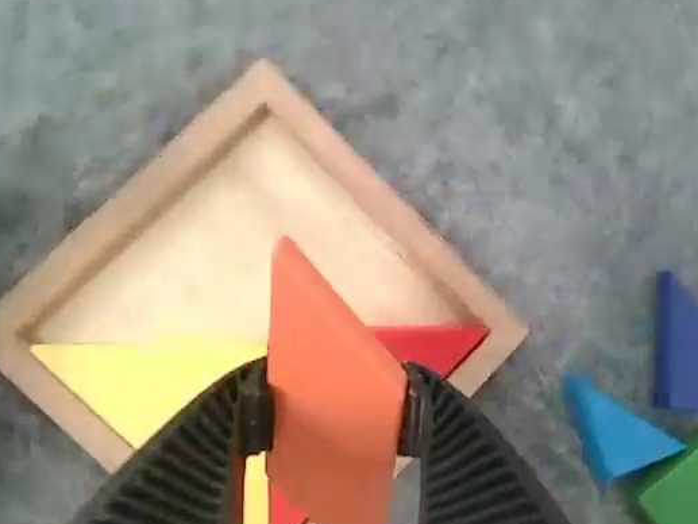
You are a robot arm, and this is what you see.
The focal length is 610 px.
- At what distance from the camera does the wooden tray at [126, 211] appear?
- 18.5 cm
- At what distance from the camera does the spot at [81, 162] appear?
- 19.3 cm
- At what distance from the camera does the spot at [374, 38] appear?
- 20.6 cm
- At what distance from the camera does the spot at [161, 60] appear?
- 19.7 cm
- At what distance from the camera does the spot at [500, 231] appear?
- 20.6 cm
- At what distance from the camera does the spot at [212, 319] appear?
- 19.1 cm
